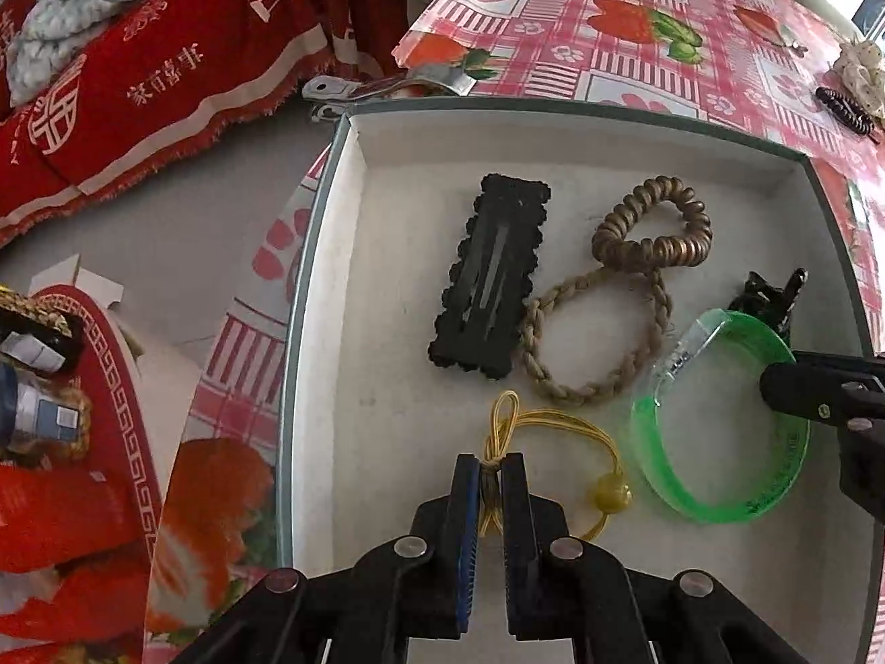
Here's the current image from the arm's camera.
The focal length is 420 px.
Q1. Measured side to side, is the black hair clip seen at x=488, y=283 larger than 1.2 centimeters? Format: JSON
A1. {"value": true}

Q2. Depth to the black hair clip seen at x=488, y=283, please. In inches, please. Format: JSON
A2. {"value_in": 5.5}

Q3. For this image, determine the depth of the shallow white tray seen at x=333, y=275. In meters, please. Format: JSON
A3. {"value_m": 0.135}

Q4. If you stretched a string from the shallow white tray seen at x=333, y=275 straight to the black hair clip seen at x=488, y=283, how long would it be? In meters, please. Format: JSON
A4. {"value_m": 0.054}

